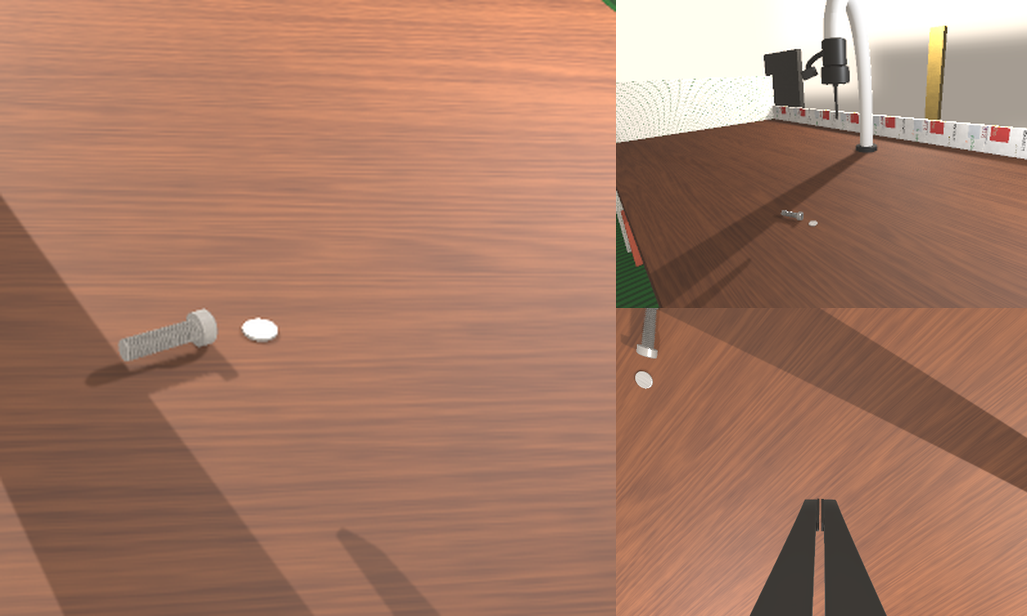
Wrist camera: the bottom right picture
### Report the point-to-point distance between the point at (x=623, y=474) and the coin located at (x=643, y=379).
13.8 cm

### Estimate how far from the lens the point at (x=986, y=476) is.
32.8 cm

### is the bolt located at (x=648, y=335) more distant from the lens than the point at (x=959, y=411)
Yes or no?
no

